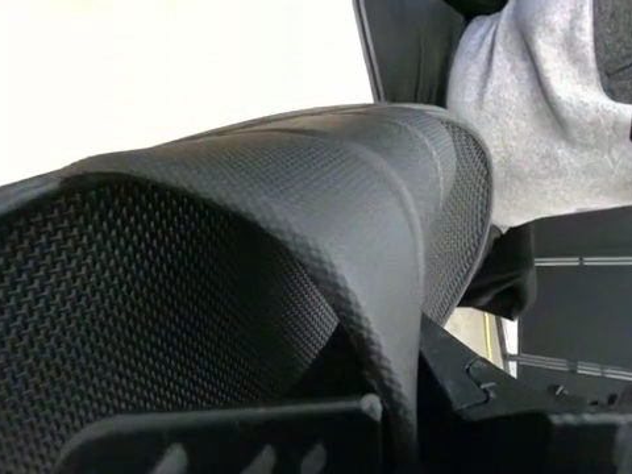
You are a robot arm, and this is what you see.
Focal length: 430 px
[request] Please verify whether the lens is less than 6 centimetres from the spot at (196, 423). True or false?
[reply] True
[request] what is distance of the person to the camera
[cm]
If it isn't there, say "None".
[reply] 72.3 centimetres
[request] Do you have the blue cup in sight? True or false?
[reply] False
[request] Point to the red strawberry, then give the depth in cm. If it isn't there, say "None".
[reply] None
